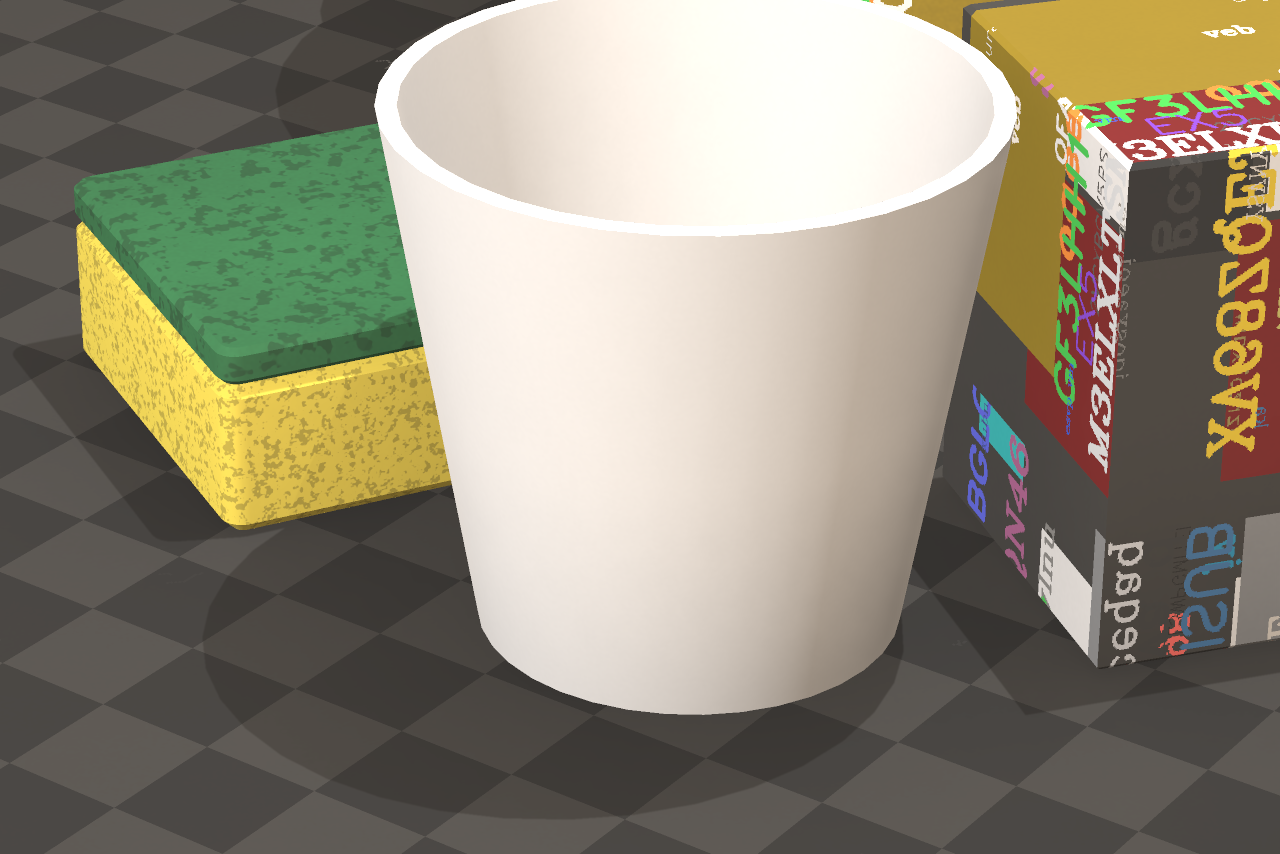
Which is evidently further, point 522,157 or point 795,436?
point 522,157

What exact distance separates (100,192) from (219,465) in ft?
0.200

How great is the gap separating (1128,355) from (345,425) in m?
0.124

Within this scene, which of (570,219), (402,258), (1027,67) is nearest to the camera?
(570,219)

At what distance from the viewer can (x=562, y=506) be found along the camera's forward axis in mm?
583

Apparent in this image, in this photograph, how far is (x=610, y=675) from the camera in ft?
1.959

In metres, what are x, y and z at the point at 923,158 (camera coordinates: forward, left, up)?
(0.613, -0.040, 0.038)

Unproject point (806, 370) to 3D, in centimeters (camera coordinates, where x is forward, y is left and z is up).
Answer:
(56.6, -2.2, 0.7)

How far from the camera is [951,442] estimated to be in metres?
0.652

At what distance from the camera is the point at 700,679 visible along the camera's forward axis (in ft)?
1.952

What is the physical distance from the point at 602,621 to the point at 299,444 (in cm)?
7.0

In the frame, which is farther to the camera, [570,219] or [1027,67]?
[1027,67]

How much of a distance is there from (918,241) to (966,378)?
8.0 centimetres

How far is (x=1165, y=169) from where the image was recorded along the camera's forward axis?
57.3 cm

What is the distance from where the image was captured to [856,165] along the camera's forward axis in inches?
24.57

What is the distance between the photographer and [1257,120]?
1.919 ft

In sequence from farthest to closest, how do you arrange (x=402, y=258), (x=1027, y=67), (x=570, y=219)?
(x=402, y=258)
(x=1027, y=67)
(x=570, y=219)

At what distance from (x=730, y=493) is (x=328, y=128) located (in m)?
0.221

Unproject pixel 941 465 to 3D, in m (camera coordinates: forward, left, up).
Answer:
(0.664, -0.046, -0.006)

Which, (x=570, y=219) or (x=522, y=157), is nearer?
(x=570, y=219)

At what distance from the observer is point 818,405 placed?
57.1cm

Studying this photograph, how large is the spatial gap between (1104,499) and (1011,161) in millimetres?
52

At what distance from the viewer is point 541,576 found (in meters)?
0.593
